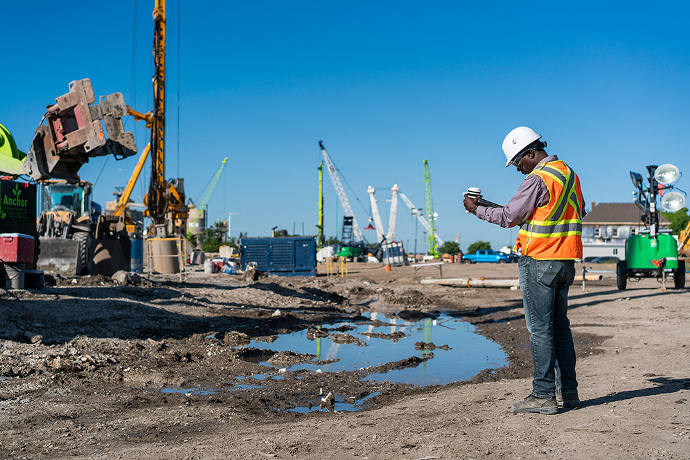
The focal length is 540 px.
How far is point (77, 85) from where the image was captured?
10125mm

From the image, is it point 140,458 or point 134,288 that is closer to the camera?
point 140,458

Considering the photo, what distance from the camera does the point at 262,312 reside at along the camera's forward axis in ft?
43.6

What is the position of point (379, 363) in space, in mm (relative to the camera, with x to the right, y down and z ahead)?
(498, 1943, 7879)

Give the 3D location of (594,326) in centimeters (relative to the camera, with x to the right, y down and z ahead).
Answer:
(475, 184, 1035)

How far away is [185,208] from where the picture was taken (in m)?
34.0

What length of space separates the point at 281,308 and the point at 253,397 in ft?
31.3

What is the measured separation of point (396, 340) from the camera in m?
10.3

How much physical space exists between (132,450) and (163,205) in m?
31.1

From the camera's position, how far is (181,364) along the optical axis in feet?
24.2

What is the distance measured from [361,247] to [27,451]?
66.3 meters

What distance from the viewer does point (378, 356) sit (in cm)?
851

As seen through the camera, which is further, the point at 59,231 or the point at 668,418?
the point at 59,231

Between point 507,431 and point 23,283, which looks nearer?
point 507,431

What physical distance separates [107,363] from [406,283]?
749 inches

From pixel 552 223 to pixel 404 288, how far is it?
60.5 feet

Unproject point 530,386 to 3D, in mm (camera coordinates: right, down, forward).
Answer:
(1782, 1506, 5215)

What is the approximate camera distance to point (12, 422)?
14.6ft

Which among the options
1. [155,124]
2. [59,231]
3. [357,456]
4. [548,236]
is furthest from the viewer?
[155,124]

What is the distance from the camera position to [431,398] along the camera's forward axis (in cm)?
523

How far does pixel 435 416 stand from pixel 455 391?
4.48ft

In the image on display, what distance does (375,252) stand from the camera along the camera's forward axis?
66.7m

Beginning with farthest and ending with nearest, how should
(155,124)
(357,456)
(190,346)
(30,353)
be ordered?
(155,124)
(190,346)
(30,353)
(357,456)
